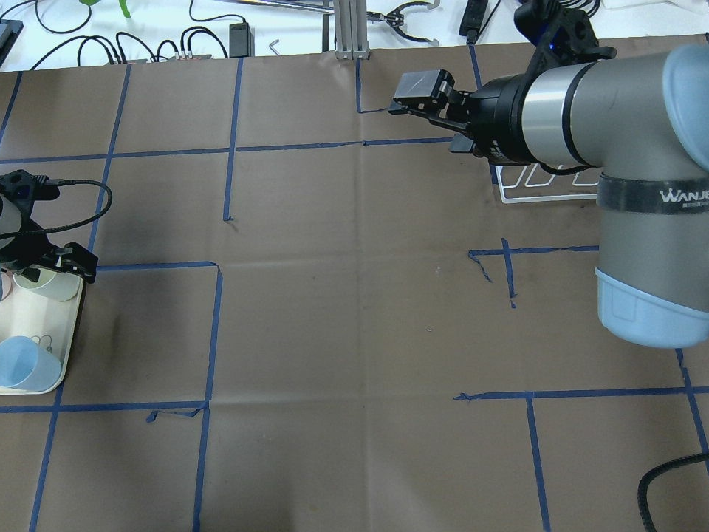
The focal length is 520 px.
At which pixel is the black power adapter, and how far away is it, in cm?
(241, 35), 121.6 cm
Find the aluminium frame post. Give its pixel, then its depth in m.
(351, 43), 1.029 m
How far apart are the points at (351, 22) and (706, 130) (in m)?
0.819
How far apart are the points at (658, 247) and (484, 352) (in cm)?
49.8
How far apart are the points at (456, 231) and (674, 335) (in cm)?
56.4
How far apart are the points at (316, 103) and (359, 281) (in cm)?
39.5
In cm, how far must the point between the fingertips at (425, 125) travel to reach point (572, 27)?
18.0
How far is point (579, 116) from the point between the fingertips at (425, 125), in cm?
23.1
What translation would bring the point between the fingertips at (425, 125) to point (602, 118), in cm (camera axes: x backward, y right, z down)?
22.7, 8.4, 5.7
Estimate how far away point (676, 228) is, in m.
0.325
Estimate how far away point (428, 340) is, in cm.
82.2
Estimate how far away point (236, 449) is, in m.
0.768
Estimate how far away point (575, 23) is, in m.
0.424
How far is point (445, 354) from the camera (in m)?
0.806
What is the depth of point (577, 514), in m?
0.710
